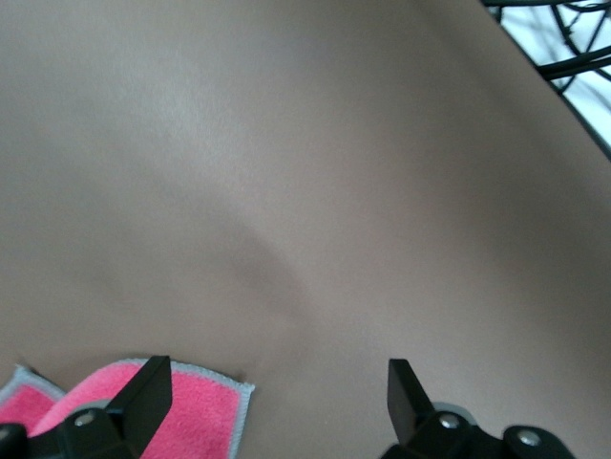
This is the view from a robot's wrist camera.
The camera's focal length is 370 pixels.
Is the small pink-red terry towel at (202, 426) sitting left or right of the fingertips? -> Left.
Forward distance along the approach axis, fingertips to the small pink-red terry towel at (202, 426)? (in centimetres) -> 3.7 centimetres.
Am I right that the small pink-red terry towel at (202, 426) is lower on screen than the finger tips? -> Yes.
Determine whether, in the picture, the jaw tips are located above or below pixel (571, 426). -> Above.
